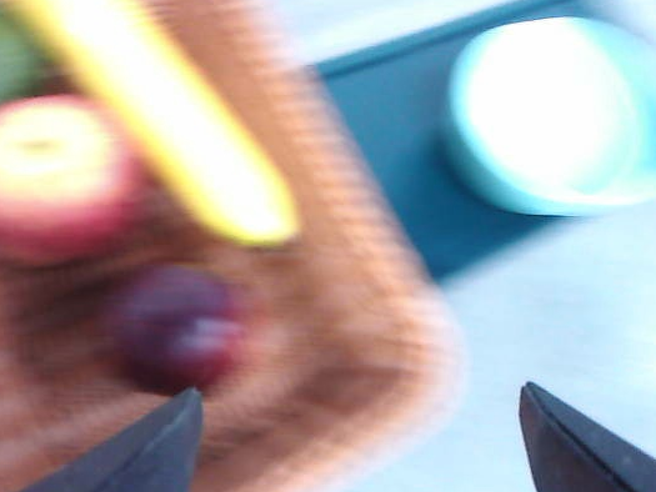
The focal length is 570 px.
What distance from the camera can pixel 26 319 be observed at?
0.273 metres

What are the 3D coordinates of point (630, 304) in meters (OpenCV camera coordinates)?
(0.191, 0.037, 0.349)

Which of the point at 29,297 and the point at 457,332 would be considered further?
the point at 457,332

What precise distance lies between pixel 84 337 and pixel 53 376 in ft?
0.069

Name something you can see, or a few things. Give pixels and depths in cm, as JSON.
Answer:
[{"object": "plum", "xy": [180, 327], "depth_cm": 22.6}]

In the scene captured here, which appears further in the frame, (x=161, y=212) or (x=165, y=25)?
(x=165, y=25)

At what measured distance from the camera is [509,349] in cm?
32.3

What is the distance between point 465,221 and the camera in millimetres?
346

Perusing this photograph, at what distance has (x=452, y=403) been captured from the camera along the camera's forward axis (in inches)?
12.02

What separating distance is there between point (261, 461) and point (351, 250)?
0.101 metres

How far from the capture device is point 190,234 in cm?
30.4

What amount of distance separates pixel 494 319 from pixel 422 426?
0.078 metres

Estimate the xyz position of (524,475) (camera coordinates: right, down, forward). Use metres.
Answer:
(0.106, 0.124, 0.298)

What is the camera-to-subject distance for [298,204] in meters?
0.287

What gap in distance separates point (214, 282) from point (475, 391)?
0.159 meters

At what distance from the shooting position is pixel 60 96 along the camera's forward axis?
0.836 ft

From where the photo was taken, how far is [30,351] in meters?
0.268

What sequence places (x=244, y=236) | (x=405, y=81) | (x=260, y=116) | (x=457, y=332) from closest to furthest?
(x=244, y=236)
(x=260, y=116)
(x=457, y=332)
(x=405, y=81)
